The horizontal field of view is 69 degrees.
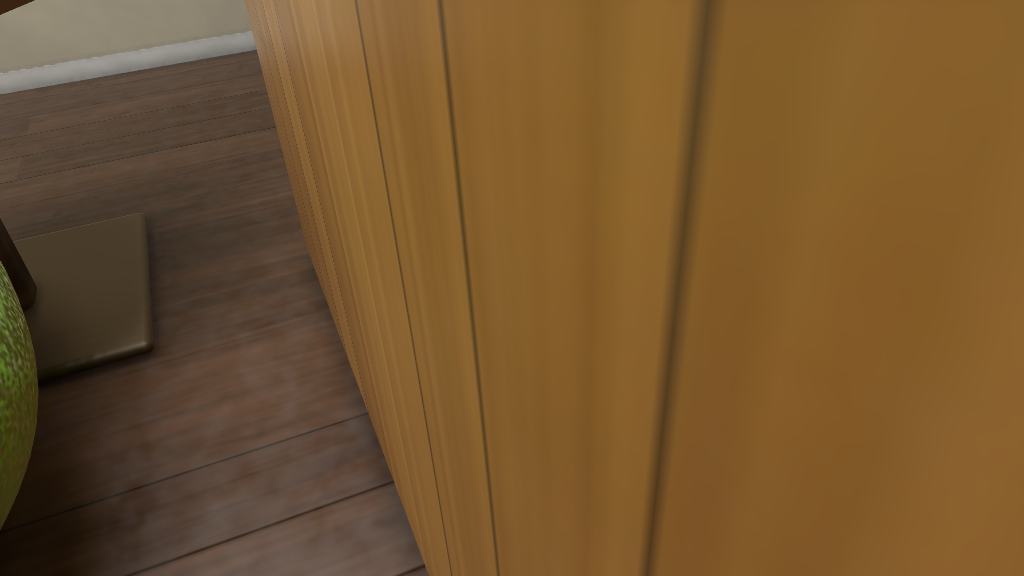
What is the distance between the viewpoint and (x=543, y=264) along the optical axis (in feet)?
0.71

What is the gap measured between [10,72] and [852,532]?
2.71 m

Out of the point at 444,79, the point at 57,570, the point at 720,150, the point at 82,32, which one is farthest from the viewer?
the point at 82,32

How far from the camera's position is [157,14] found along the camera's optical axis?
2309 millimetres

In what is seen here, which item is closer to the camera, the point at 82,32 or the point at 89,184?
the point at 89,184

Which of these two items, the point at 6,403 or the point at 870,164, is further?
the point at 6,403

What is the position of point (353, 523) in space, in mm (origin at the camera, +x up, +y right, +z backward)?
(-304, -205, -969)

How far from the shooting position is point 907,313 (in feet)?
0.31

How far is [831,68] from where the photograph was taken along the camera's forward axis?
9.5 centimetres

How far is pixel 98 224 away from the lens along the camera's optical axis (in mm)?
1561

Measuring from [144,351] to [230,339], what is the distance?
5.35 inches

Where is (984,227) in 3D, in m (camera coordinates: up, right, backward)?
(0.007, 0.051, -0.081)

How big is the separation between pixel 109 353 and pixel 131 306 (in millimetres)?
123

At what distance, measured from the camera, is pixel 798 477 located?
0.415 ft

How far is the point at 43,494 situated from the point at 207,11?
5.859 ft

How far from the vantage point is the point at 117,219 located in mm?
1573

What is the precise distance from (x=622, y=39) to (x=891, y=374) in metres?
0.08

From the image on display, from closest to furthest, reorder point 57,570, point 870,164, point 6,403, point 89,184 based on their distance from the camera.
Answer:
point 870,164, point 6,403, point 57,570, point 89,184

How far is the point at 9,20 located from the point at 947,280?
2.68 meters

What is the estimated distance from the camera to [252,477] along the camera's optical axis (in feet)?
3.40

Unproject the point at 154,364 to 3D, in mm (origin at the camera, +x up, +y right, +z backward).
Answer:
(-126, -589, -1237)

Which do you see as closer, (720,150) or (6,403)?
(720,150)

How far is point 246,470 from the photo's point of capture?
104.8 centimetres
